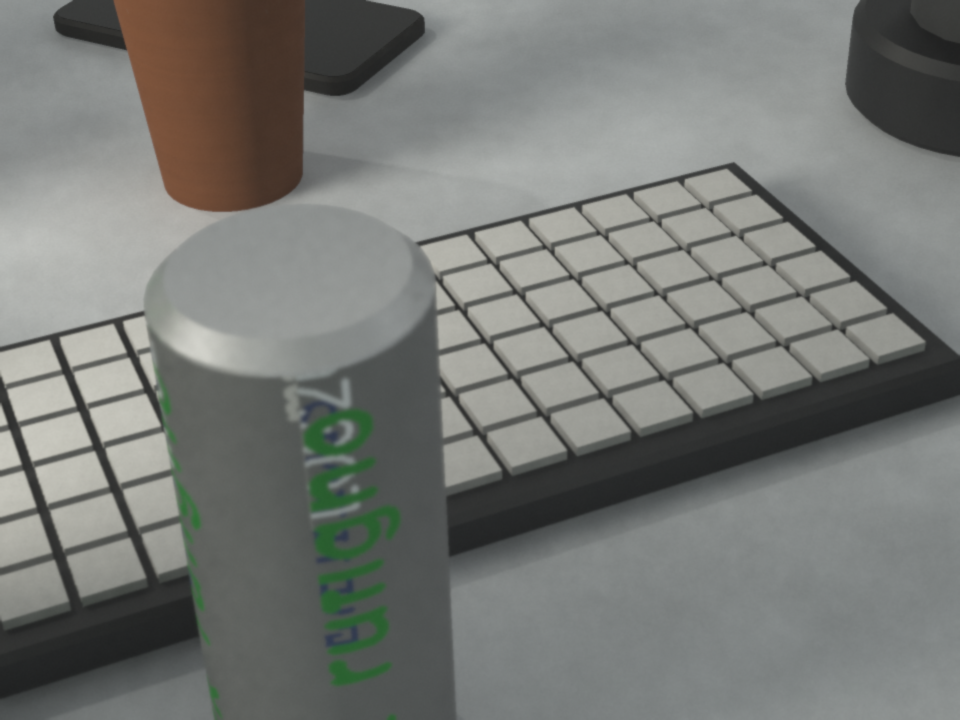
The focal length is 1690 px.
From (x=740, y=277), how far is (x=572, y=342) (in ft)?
0.202

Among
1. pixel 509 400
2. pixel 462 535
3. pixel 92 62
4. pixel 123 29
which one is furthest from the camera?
pixel 92 62

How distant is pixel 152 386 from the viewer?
47.7 centimetres

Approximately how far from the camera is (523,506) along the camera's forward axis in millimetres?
437

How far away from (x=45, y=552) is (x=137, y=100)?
0.912 feet

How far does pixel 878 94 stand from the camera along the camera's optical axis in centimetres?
60.8

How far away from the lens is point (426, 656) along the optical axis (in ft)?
1.124

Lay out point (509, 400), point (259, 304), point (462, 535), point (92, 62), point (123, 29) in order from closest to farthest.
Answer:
point (259, 304) → point (462, 535) → point (509, 400) → point (123, 29) → point (92, 62)

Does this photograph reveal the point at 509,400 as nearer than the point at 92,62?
Yes

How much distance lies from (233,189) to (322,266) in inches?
11.03

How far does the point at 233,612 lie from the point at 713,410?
179mm

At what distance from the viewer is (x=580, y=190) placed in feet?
1.932

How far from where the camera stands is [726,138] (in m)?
0.616

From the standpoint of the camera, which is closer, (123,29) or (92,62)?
(123,29)

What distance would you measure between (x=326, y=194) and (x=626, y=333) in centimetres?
14.6

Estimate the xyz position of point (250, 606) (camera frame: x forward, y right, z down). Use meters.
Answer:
(0.321, -0.044, 0.047)

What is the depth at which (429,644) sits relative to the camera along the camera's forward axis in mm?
342

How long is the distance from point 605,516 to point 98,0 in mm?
378

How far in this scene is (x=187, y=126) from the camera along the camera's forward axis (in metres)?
0.561

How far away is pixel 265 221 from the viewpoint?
319 mm

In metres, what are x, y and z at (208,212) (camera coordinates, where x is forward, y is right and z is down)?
(0.583, -0.094, -0.051)

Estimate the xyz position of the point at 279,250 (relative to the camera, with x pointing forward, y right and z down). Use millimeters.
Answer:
(310, -37, -20)

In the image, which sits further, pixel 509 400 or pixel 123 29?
pixel 123 29
